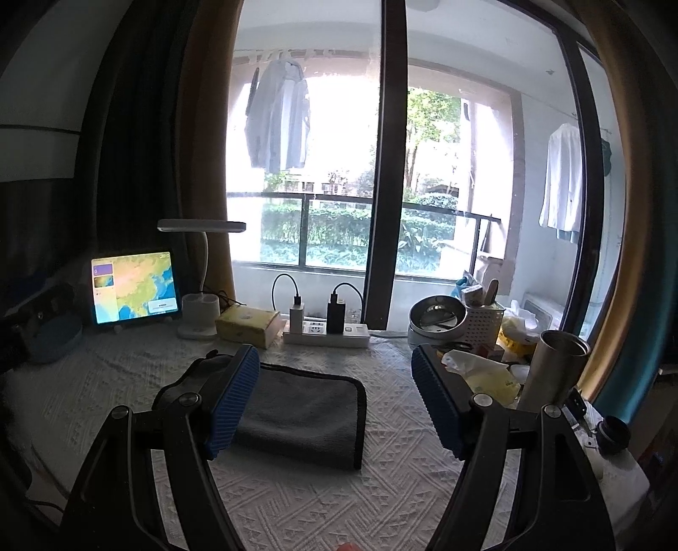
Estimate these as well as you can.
Prompt: How far away does the power strip sit from the point where this was shot? It may not be in the frame, in which case answer "not visible".
Response: 56.0 cm

Prompt: Point to a tablet, then give the depth in centimetres. It may not be in the frame, in which case answer "not visible".
Response: column 134, row 286, 50.2 cm

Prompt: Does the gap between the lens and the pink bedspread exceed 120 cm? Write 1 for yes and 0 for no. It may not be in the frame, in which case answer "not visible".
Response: not visible

Prompt: Guess how far the desk lamp is from the lens. It may not be in the frame, in which case answer "not visible".
Response: 38.2 cm

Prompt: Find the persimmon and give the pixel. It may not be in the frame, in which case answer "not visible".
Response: not visible

Prompt: Find the tissue box. Give the pixel, then the depth in centimetres. It may not be in the frame, in which case answer "not visible".
Response: column 248, row 324, 50.8 cm

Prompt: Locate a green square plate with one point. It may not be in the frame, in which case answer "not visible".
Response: not visible

